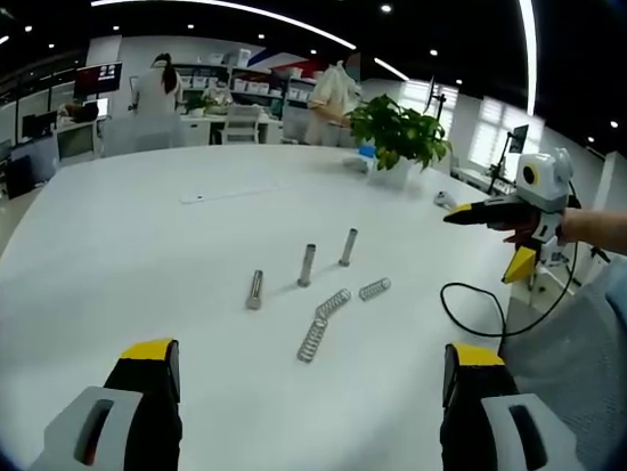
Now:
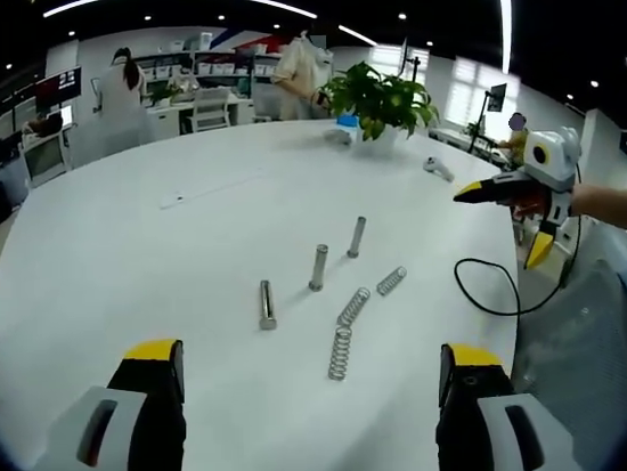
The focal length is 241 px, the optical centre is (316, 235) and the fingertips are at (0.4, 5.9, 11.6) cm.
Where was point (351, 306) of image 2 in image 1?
[331, 302]
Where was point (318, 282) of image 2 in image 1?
[306, 279]
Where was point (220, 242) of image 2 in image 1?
[227, 237]
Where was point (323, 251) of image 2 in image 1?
[311, 249]
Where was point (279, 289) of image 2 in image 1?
[270, 281]
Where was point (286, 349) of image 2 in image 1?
[265, 330]
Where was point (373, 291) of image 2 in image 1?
[354, 294]
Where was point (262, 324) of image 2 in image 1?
[248, 303]
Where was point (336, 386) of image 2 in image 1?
[306, 367]
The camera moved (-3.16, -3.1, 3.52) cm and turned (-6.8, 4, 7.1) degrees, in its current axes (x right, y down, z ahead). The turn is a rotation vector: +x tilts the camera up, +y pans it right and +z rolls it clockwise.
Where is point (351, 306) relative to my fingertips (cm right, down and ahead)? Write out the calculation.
Same point in image 1: (331, 302)
Lens distortion: small
Corrected for the turn = (331, 302) rotated by (6.8, -4, -7.1) degrees = (320, 271)
Disparity in y = 271 - 306 = -35 px
Pixels from centre = 271 - 235 = 36 px
Depth = (focal length * move down - pixels from centre * move ahead) / disparity = (241 * (-3.1) - 36 * 3.52) / (-35) = (-747.1 - 126.72) / (-35) = -873.82 / (-35) = 25.0 cm
Right of the camera ≈ 3.8 cm
Down from the camera ≈ 7.6 cm
From the fingertips = (right, down, depth) - fingertips = (3.8, 7.6, 25.0) - (0.4, 5.9, 11.6) = (3.4, 1.7, 13.4) cm
Between the fingers? no
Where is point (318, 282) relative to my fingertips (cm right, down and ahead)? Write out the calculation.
Same point in image 1: (306, 279)
Lens distortion: small
Corrected for the turn = (306, 279) rotated by (6.8, -4, -7.1) degrees = (293, 252)
Disparity in y = 252 - 282 = -30 px
Pixels from centre = 252 - 235 = 17 px
Depth = (focal length * move down - pixels from centre * move ahead) / disparity = (241 * (-3.1) - 17 * 3.52) / (-30) = (-747.1 - 59.84) / (-30) = -806.94 / (-30) = 26.9 cm
Right of the camera = (x - centre x) * depth / focal length = (318 - 316) * 26.9 / 241 = 0.2 cm
Down from the camera = (y - centre y) * depth / focal length = (282 - 235) * 26.9 / 241 = 5.2 cm
From the fingertips = (right, down, depth) - fingertips = (0.2, 5.2, 26.9) - (0.4, 5.9, 11.6) = (-0.2, -0.7, 15.3) cm
Between the fingers? no
